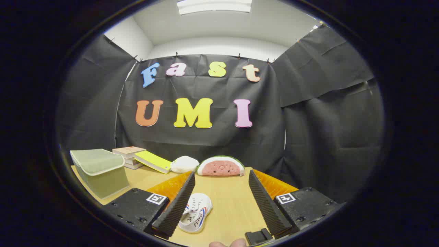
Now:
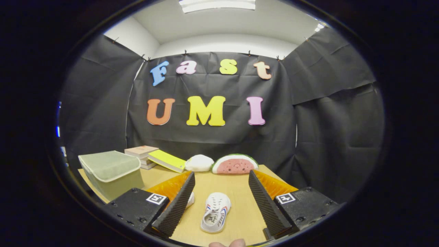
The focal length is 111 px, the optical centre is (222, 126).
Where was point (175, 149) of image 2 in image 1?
[162, 151]
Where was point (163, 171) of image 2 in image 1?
[148, 171]
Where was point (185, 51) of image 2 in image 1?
[176, 53]
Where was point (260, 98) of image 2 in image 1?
[248, 101]
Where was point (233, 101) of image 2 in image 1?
[220, 103]
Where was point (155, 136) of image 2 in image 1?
[143, 137]
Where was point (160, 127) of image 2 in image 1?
[148, 129]
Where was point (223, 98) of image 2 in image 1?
[210, 101]
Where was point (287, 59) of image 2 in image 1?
[277, 61]
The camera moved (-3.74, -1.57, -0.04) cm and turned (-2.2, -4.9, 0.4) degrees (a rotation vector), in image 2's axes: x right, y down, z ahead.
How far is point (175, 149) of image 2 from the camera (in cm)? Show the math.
Match in image 1: (162, 151)
Lens distortion: too large to triangulate
Depth ≈ 96.3 cm
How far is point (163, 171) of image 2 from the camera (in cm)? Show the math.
Match in image 1: (148, 171)
Lens distortion: too large to triangulate
Depth ≈ 58.1 cm
